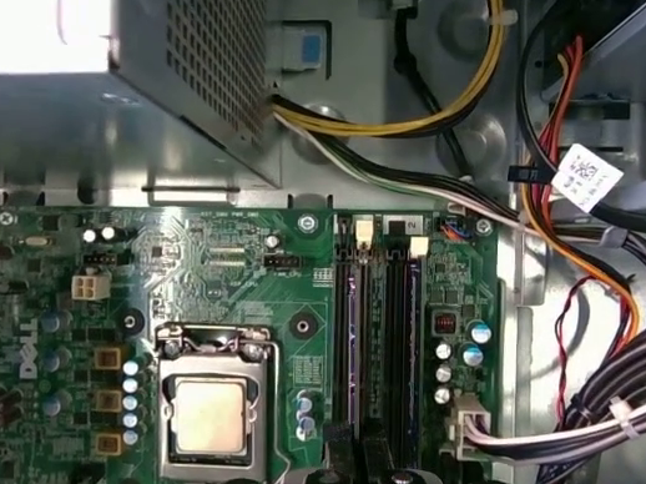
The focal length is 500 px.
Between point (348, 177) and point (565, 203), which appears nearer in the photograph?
point (565, 203)

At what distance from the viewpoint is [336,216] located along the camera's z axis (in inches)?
8.05

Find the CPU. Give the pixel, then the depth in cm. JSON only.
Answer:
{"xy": [207, 417], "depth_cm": 20.4}

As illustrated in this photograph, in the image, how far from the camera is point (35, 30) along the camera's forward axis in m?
0.069

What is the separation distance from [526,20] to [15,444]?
286mm

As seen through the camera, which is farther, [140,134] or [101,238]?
[101,238]

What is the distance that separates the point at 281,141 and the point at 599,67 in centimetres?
12.3

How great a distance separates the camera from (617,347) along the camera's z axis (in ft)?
0.643

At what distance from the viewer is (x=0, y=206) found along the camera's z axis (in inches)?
8.55

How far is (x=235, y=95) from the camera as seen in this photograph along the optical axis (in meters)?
0.138

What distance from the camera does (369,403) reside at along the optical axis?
19.9 centimetres

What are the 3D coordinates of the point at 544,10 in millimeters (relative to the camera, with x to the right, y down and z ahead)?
(91, -95, 203)

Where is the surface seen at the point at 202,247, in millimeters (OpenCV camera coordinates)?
(-51, 2, 211)

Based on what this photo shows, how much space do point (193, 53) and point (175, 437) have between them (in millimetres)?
163

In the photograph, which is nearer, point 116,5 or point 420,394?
point 116,5

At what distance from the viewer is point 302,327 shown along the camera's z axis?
207mm

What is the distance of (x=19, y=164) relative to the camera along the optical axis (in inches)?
6.19

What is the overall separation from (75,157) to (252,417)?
12.1cm
